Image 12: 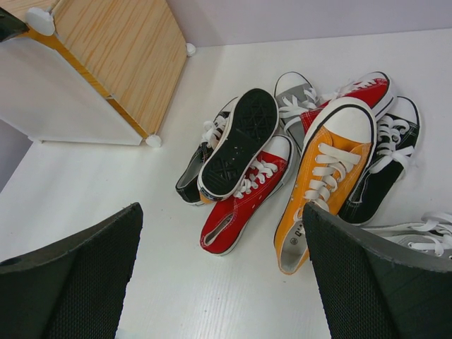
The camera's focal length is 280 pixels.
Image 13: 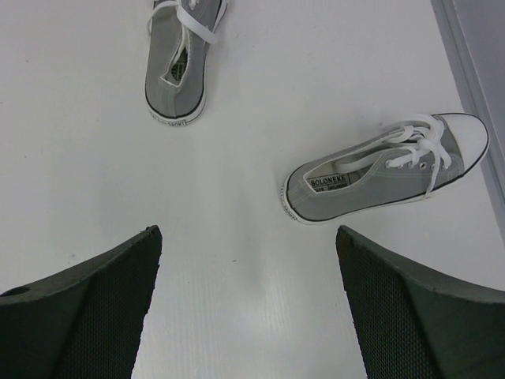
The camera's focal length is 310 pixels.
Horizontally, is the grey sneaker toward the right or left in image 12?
right
